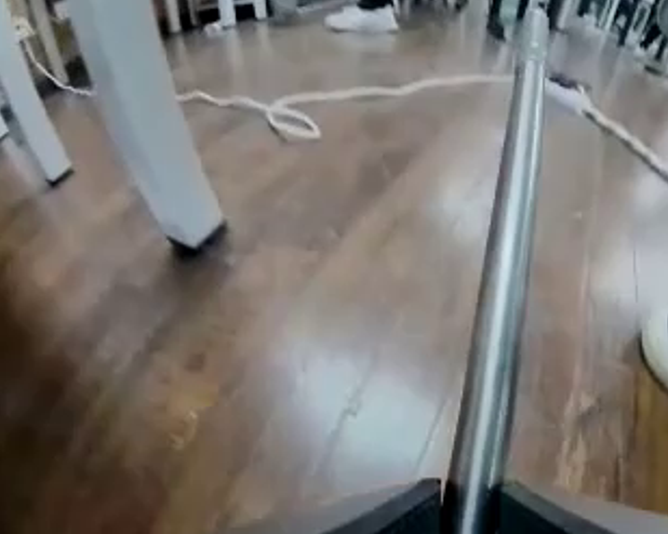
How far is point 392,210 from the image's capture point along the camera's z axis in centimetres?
36.6

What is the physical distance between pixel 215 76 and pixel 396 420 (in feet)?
2.962

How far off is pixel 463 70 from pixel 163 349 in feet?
2.656

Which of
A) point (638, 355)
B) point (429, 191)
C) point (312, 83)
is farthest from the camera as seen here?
point (312, 83)

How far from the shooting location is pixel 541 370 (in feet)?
0.685

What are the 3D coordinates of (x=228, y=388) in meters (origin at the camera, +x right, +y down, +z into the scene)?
(-0.087, 0.091, 0.258)

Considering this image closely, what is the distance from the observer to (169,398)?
26.2cm

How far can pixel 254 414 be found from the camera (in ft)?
0.783

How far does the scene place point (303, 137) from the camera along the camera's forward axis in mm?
513

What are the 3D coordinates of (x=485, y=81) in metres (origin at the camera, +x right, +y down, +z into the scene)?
(0.299, -0.432, 0.652)

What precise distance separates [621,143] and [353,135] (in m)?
0.473

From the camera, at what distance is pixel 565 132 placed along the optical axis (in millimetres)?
461

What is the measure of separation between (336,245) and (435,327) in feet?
0.448

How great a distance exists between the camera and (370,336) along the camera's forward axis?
264 millimetres

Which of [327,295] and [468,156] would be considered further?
[468,156]

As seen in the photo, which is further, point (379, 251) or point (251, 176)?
point (251, 176)

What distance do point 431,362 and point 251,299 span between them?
172 mm

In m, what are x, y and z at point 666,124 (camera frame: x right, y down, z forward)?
(0.743, -0.411, 0.510)

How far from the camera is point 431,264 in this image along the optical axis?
0.997ft

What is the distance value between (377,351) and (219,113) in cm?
57.7

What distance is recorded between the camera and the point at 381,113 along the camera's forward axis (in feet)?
1.797

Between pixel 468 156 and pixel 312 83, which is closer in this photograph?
pixel 468 156

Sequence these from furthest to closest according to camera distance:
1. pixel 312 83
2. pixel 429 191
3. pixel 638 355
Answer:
1. pixel 312 83
2. pixel 429 191
3. pixel 638 355
